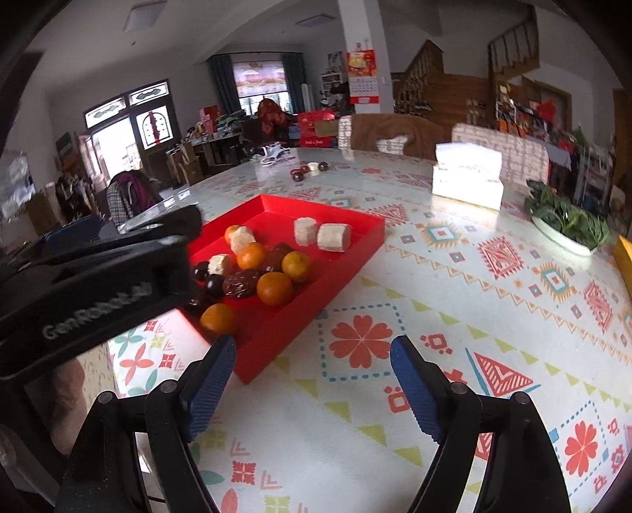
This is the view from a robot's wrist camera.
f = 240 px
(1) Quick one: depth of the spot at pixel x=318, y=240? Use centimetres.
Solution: It's 28.1 cm away.
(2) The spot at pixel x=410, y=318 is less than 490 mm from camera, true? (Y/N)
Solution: Y.
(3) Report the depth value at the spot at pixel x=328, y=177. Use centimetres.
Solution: Somewhere near 54.2 cm.
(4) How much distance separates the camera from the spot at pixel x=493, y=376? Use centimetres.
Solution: It's 13.9 cm away.
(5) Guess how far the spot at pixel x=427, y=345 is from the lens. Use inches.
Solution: About 7.0 in from the camera.
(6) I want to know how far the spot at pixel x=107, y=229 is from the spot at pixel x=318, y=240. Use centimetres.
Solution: I get 38.7 cm.
